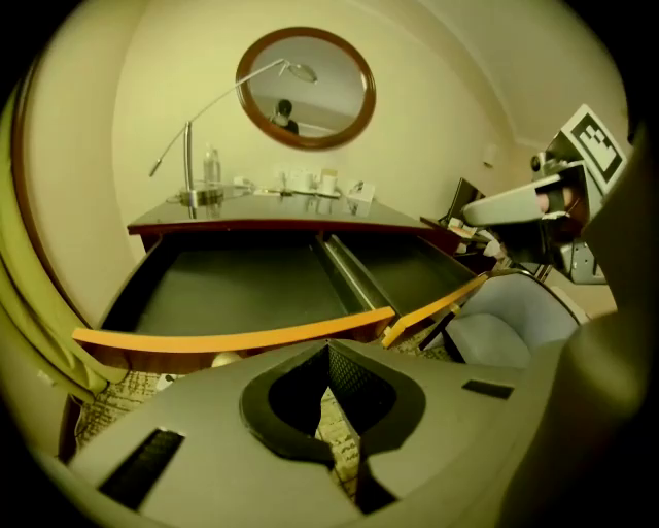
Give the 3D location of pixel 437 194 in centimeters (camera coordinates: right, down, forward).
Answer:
(107.6, -65.1, 125.8)

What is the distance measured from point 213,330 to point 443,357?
50.65 inches

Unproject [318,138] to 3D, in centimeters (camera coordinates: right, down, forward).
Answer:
(-4.2, -68.8, 74.2)

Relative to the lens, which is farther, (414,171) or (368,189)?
(414,171)

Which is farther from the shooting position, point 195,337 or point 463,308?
point 463,308

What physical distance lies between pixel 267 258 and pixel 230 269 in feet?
0.330

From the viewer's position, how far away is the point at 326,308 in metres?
0.307

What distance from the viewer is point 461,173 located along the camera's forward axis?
1.229m

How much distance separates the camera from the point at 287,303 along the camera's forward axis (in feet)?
0.975

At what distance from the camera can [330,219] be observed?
0.453 meters

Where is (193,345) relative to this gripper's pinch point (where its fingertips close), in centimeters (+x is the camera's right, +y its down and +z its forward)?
(-15.5, 4.1, 1.9)

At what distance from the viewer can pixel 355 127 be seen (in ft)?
2.494

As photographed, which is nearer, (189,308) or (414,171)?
(189,308)

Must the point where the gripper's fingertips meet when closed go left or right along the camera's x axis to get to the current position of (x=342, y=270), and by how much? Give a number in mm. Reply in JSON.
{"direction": "right", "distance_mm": 28}

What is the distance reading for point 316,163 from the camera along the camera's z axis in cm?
82.7

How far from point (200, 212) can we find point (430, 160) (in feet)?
5.225

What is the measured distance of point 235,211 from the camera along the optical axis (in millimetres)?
382

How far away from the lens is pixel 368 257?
1.645ft

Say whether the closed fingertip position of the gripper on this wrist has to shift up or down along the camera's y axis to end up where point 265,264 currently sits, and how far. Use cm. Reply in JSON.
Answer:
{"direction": "up", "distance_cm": 4.5}

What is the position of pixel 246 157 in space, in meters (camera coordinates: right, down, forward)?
(-0.421, -0.552, 0.683)

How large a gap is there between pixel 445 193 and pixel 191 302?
1965 millimetres

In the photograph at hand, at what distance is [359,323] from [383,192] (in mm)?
1124

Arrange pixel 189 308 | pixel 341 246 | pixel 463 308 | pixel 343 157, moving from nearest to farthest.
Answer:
pixel 189 308 → pixel 341 246 → pixel 463 308 → pixel 343 157

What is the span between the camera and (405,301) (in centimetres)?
35.4

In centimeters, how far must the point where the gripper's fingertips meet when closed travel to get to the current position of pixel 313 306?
20.1

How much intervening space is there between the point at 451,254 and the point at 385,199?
0.719 m

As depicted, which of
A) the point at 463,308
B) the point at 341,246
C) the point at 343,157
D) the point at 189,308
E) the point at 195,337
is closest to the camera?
the point at 195,337
